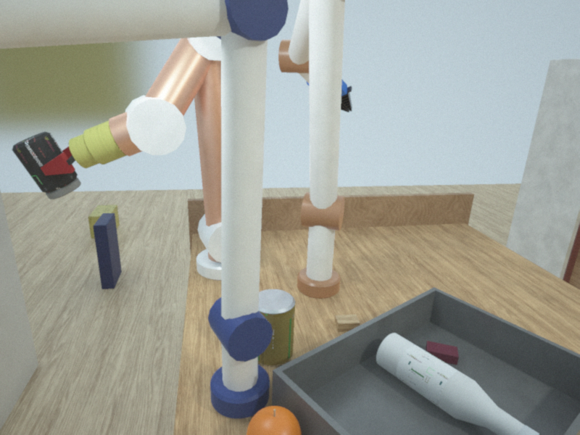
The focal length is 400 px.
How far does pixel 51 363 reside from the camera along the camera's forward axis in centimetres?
195.2

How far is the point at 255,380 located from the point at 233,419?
5.9cm

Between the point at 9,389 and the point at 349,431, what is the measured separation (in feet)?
5.67

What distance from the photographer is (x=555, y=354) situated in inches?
24.69

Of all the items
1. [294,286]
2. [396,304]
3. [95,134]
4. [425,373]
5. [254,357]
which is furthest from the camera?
[294,286]

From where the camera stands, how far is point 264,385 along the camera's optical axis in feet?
1.90

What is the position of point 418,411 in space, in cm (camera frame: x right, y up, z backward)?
(19.0, -28.6, -58.4)

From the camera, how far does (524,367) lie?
2.197ft

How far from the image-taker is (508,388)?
0.63 metres

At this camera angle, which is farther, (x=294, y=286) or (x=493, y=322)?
(x=294, y=286)

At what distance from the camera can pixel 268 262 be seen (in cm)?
104.1

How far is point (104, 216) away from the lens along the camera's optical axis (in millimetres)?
2633

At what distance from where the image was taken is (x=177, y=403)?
0.59m

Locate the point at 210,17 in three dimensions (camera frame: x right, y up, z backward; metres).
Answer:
(-0.078, 0.197, -0.391)

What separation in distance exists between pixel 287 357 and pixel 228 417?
0.15m

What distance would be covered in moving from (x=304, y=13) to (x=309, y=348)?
60.1cm

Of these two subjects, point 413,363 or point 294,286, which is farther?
point 294,286
